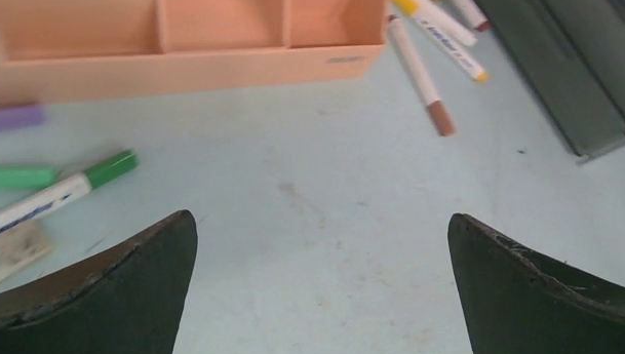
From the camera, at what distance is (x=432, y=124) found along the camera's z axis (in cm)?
37.8

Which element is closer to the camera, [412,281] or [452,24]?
[412,281]

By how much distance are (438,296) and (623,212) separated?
0.826 ft

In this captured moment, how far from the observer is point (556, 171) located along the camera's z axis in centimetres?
41.5

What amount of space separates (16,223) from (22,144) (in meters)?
0.050

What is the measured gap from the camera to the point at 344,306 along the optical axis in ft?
0.942

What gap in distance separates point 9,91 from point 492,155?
1.181ft

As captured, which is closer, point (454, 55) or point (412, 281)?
point (412, 281)

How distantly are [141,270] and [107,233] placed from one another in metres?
0.164

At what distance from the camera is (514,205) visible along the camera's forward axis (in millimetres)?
378

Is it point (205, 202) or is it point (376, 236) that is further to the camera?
point (376, 236)

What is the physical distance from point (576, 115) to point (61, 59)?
0.430 metres

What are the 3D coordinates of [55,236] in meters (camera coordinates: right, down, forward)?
(-0.140, 0.032, 0.243)

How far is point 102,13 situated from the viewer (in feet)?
0.820

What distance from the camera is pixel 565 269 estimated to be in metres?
0.094

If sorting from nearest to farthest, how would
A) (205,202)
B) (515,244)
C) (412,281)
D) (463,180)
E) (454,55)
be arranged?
(515,244)
(205,202)
(412,281)
(463,180)
(454,55)

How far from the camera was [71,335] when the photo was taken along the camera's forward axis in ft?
0.260

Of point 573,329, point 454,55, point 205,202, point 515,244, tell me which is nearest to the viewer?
point 573,329

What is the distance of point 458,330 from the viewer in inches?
12.24

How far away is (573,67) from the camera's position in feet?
1.323

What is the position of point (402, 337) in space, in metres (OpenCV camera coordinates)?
(0.061, 0.107, 0.294)

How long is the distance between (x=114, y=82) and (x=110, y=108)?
2.0 cm

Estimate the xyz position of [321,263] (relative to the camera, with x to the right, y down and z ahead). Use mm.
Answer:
(6, 57, 293)
